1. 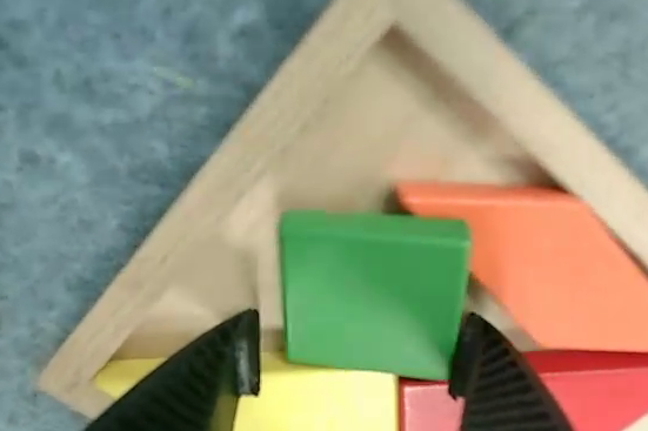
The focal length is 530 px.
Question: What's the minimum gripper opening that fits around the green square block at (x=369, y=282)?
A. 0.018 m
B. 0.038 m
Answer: B. 0.038 m

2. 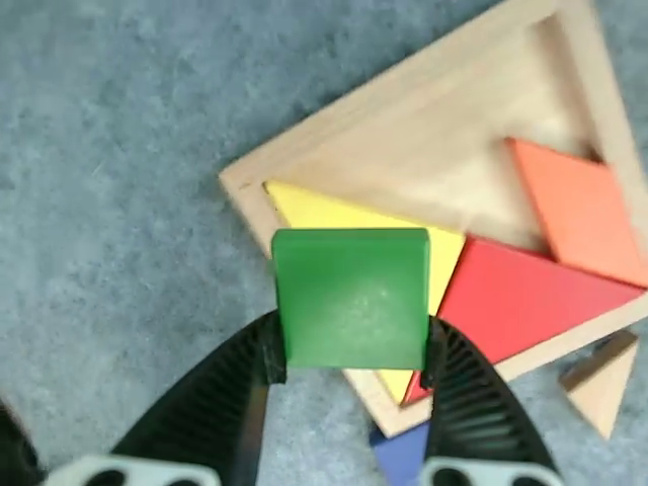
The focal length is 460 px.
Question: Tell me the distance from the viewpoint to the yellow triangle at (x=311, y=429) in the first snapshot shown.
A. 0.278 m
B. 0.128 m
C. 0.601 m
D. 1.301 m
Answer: B. 0.128 m

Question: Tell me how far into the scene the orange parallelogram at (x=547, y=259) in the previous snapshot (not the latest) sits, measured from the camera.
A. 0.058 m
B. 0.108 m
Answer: B. 0.108 m

